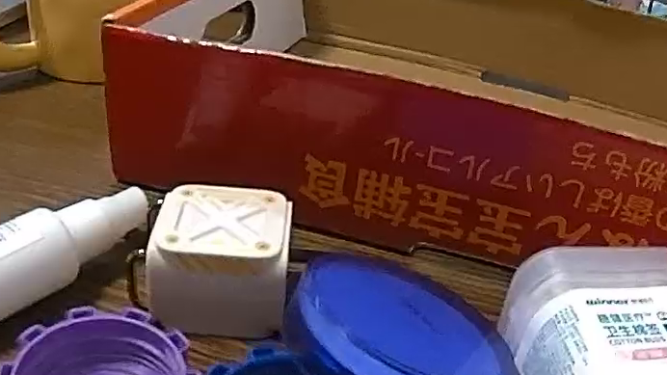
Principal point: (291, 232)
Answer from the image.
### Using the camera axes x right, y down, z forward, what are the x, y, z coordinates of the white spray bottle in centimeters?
(-8.3, 0.3, 21.9)

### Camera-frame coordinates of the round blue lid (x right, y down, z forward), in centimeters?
(3.0, 2.1, 17.3)

